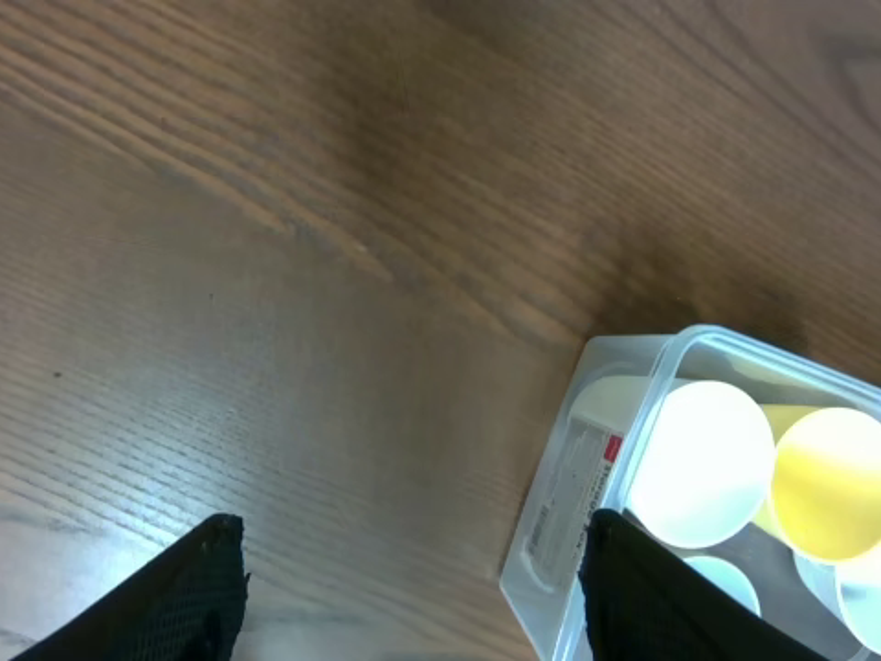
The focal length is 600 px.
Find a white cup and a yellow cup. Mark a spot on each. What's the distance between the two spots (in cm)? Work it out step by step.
White cup: pixel (700, 487), depth ≈ 27.5 cm
Yellow cup: pixel (830, 507), depth ≈ 29.8 cm
Gap in the image plane ≈ 8.0 cm
Depth gap = 29.8 − 27.5 = 2.3 cm
Distance = √(gap in the image plane² + depth gap²) = √(8.0² + 2.3²) = 8.3 cm
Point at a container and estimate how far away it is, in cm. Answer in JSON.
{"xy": [593, 456], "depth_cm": 28.7}
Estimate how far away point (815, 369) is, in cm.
26.7
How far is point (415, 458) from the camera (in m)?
0.337
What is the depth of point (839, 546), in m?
0.292
